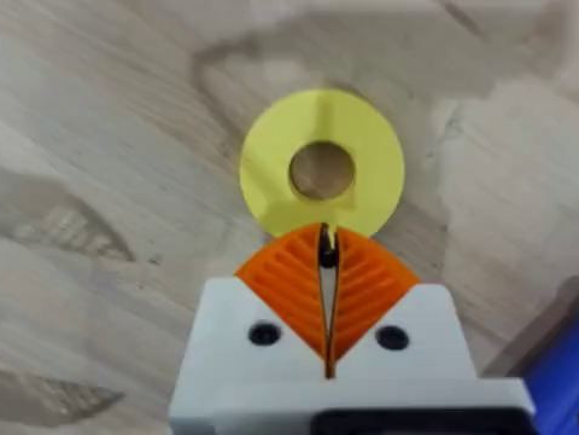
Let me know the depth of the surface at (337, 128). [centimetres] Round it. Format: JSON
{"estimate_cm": 22}
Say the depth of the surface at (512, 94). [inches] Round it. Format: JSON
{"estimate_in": 9}
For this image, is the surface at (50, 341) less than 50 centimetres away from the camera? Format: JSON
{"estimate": true}
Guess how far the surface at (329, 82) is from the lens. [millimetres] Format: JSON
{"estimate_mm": 229}
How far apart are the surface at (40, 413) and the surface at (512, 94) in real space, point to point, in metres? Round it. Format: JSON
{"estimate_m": 0.37}
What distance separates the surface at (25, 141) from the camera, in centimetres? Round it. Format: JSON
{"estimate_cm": 25}
